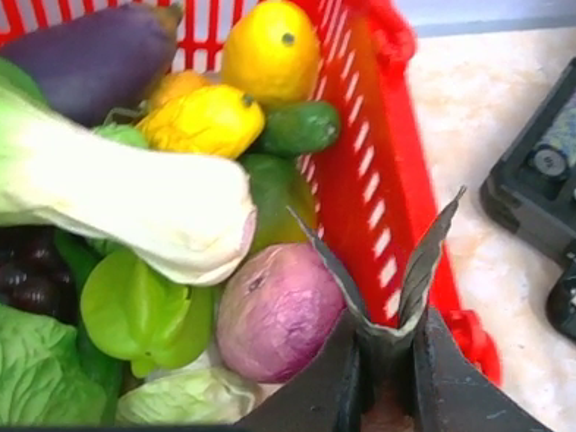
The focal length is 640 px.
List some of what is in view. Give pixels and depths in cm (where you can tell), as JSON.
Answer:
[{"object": "green cucumber", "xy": [296, 128], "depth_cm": 35.9}, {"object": "dark purple eggplant", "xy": [91, 57], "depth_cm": 37.6}, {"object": "bok choy", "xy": [54, 167], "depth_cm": 29.2}, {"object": "red mesh basket", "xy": [377, 153]}]

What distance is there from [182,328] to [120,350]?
0.090ft

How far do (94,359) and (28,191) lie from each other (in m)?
0.081

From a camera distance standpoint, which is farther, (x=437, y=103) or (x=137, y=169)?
(x=437, y=103)

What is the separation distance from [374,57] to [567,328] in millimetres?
306

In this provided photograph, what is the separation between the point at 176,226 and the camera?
0.274 m

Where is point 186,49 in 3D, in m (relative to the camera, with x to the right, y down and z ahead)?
(-0.067, -0.114, 0.455)

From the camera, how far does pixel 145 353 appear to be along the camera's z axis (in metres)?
0.293

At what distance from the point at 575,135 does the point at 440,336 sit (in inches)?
18.74

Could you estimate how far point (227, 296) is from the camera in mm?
326

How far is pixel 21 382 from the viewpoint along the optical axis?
268mm

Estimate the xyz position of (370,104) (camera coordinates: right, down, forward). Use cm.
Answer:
(4.1, -5.5, 31.3)

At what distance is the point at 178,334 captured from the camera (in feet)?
0.974

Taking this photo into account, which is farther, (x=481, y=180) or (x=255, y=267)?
(x=481, y=180)

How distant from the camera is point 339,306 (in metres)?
0.310

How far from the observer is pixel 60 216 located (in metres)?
0.298

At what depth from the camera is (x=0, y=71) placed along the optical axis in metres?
0.318

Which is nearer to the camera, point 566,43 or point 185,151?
point 185,151
